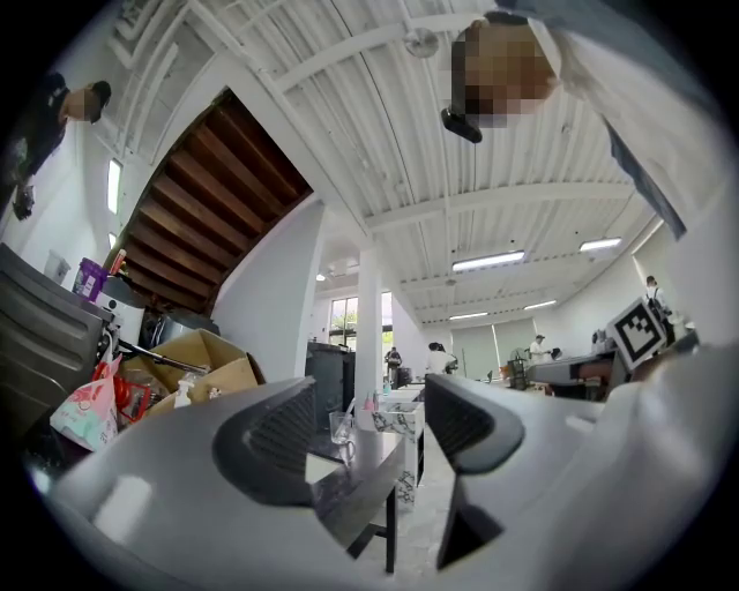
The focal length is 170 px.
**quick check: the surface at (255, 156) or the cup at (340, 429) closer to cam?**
cup at (340, 429)

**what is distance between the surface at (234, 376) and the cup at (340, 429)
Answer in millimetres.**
400

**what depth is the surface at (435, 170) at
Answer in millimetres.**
1493

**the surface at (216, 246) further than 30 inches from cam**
yes

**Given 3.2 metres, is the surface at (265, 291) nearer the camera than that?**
yes

